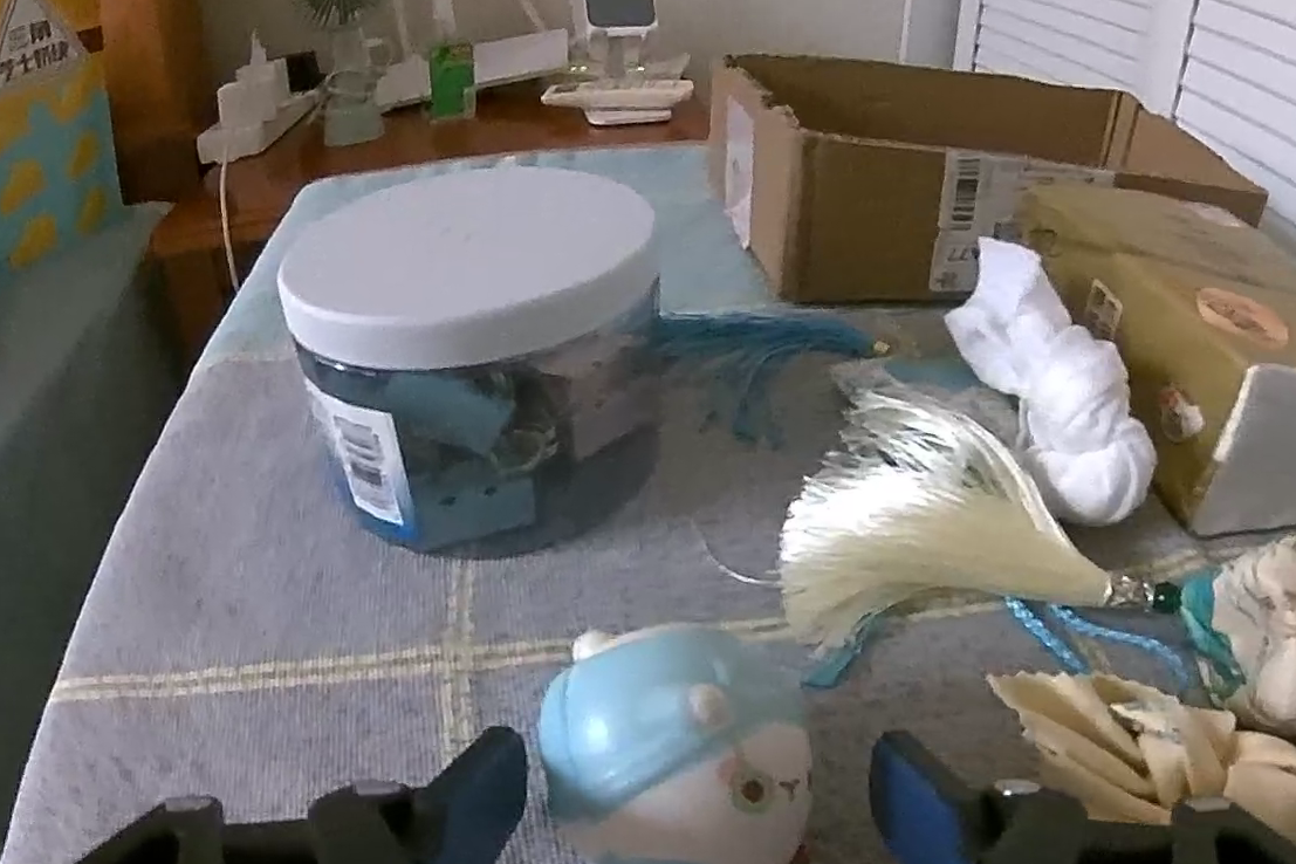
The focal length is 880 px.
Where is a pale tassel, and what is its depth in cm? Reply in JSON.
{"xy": [923, 527], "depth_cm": 20.8}
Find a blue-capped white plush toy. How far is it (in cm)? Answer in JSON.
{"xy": [679, 779], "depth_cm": 12.5}
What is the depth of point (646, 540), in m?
0.226
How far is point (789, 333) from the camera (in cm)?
29.4
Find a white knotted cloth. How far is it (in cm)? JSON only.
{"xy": [1063, 410], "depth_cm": 20.6}
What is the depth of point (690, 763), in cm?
12.6
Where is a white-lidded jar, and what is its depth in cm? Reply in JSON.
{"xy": [472, 363], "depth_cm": 18.2}
